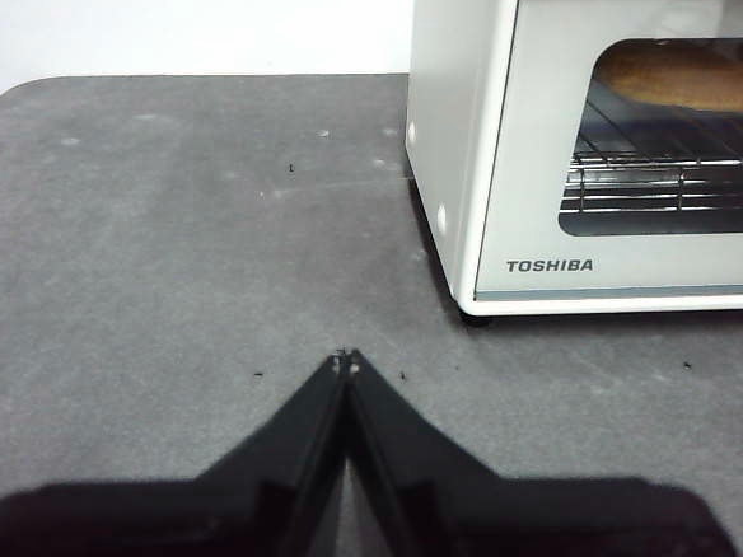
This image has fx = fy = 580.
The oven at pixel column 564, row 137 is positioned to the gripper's right.
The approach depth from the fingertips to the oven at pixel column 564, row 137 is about 131 millimeters.
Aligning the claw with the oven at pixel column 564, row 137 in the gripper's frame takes 87 millimeters to the right and 32 millimeters up.
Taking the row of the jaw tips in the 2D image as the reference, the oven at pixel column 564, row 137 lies above it.
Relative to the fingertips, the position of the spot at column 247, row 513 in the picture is lower.
